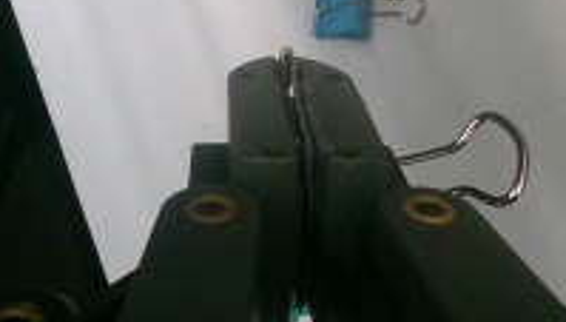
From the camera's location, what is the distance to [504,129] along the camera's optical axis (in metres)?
0.317

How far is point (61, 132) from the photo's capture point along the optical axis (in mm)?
323

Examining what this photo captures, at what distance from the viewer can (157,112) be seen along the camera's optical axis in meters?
0.322

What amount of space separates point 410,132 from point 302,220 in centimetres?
23.5

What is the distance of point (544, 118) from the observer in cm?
31.6

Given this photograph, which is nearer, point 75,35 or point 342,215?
point 342,215

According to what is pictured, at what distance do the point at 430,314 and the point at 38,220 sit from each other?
369mm

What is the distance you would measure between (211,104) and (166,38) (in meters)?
0.044

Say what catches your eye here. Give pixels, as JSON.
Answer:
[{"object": "wire handle", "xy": [482, 155]}]

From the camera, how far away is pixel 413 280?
0.228 ft

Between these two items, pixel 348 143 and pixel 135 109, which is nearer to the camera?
pixel 348 143

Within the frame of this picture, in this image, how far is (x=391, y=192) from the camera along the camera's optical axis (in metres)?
0.083

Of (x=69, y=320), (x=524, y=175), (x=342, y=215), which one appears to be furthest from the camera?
(x=524, y=175)

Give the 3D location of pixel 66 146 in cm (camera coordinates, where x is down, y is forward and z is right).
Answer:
(-0.8, 32.3, -11.5)

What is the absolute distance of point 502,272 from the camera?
0.227 ft

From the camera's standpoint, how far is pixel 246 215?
0.077 m

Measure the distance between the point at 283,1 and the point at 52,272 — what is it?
0.220m

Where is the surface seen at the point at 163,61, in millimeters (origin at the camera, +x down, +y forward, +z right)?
(-53, 324, -64)
